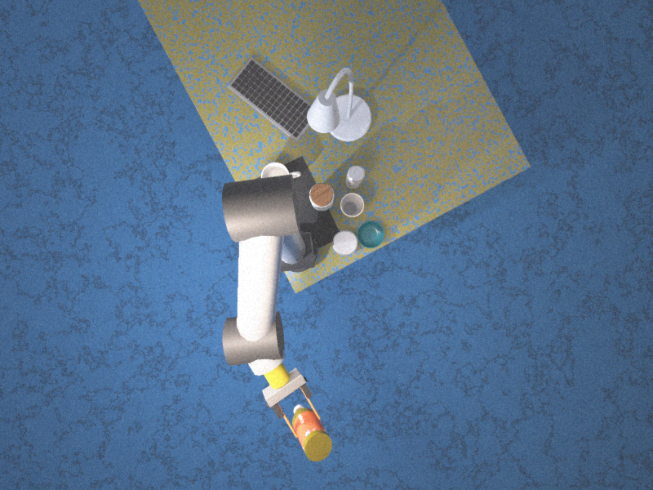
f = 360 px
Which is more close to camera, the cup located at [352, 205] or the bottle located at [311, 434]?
The bottle.
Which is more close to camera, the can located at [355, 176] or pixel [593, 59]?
The can located at [355, 176].
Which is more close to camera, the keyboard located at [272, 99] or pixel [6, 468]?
The keyboard located at [272, 99].
